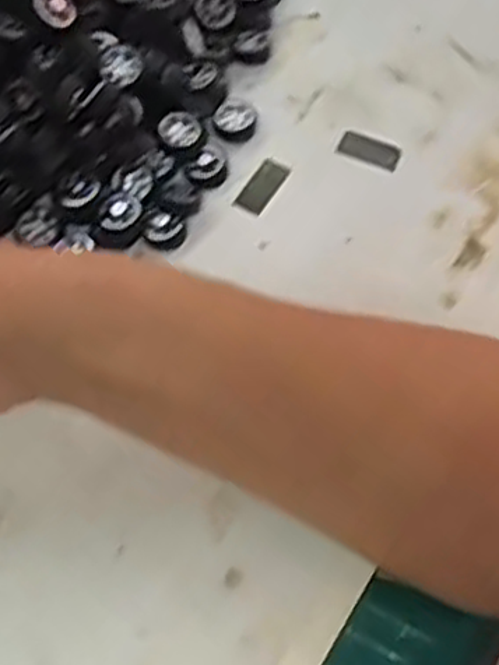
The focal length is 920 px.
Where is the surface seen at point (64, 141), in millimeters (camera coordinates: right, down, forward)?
(-73, -76, 377)

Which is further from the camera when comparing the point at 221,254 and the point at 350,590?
the point at 221,254

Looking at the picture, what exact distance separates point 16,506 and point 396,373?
0.496 ft

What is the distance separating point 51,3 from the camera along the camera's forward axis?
0.380 metres

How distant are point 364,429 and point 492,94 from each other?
0.207 m

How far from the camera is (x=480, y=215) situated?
1.274 ft

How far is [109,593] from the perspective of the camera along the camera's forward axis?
32.9cm

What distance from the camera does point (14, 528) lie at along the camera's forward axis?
1.120ft

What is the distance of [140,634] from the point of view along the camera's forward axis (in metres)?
0.322

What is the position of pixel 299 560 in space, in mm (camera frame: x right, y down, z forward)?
(18, 80, 322)

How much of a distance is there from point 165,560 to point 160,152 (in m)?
0.173

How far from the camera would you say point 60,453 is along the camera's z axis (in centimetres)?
34.9

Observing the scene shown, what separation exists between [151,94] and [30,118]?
5.1cm

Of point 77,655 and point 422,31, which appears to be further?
point 422,31

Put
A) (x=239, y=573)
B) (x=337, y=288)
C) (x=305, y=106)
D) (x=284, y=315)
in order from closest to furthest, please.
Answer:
(x=284, y=315), (x=239, y=573), (x=337, y=288), (x=305, y=106)

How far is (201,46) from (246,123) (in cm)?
4.1

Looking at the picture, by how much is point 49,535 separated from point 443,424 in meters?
0.151

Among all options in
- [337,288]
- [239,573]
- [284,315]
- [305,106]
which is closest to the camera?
[284,315]

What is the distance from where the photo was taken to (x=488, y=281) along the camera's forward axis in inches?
14.65

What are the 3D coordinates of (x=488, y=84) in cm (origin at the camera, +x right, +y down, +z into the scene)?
(11.1, -11.5, 42.1)

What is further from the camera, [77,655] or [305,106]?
[305,106]

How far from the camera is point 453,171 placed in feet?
1.308

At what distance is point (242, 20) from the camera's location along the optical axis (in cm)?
43.0
